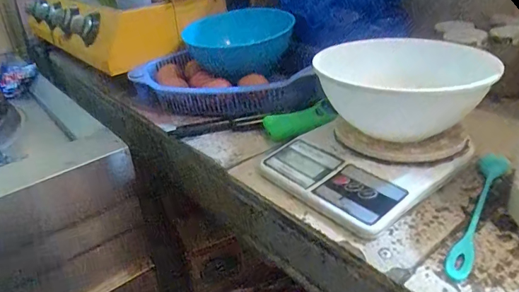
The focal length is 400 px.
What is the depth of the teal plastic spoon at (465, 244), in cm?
34.9
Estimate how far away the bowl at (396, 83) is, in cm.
41.7
